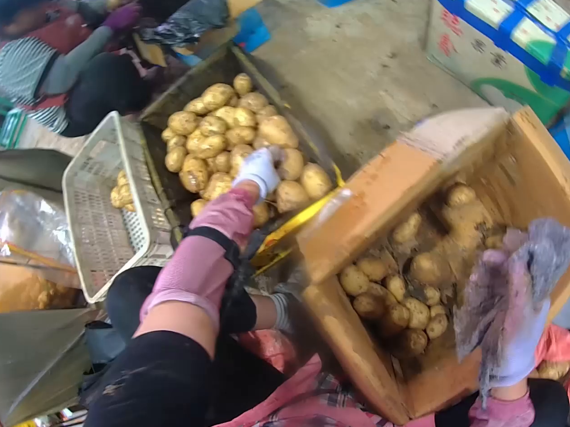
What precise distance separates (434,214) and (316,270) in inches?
17.71

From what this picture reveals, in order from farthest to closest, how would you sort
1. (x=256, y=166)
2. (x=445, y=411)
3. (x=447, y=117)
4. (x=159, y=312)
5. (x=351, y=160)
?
(x=351, y=160) → (x=256, y=166) → (x=447, y=117) → (x=445, y=411) → (x=159, y=312)

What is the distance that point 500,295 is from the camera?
229 millimetres

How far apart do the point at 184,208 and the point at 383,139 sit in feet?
1.967

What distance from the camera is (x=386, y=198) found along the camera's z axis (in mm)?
384

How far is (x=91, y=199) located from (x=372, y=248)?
1020mm

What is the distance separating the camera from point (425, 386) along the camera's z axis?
0.369 m

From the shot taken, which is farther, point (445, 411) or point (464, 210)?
point (464, 210)

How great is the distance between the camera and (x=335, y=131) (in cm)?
78.8

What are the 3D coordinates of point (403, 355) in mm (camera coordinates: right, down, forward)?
(266, 320, 530)

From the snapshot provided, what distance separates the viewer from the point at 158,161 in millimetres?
745

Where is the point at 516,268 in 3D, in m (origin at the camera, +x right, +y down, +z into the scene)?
(0.215, 0.047, 0.188)

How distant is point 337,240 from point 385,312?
0.278m

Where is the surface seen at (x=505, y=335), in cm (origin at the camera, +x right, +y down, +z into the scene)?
(20.4, 11.1, 17.8)

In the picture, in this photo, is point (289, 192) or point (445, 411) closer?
point (445, 411)

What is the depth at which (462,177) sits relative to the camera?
64.4 centimetres

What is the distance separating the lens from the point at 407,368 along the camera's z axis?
482 mm

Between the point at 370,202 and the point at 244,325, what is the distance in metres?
0.347

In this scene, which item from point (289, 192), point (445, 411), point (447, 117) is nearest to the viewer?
point (445, 411)

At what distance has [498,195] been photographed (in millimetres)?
528

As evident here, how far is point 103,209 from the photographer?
94.1cm

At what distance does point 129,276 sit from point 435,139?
1.743 feet

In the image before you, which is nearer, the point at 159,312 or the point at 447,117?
the point at 159,312
